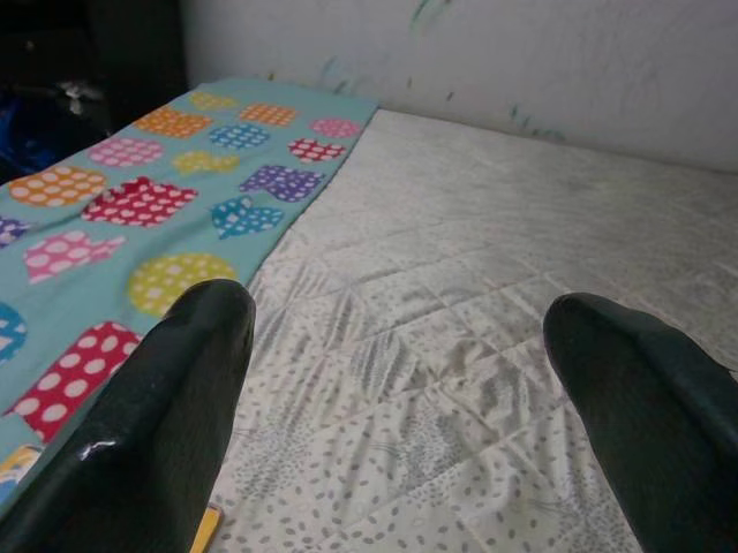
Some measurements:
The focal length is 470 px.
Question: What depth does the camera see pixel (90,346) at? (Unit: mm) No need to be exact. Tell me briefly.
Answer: About 503 mm.

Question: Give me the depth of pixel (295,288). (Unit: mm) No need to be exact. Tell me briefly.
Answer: 634 mm, roughly.

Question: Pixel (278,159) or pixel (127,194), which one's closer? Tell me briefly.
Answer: Going with pixel (127,194).

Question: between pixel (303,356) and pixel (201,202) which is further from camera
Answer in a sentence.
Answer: It would be pixel (201,202).

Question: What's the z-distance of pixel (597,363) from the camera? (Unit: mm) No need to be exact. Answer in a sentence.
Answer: The camera is 83 mm from pixel (597,363).

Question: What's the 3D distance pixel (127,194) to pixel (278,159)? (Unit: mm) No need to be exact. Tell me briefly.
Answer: Just about 294 mm.

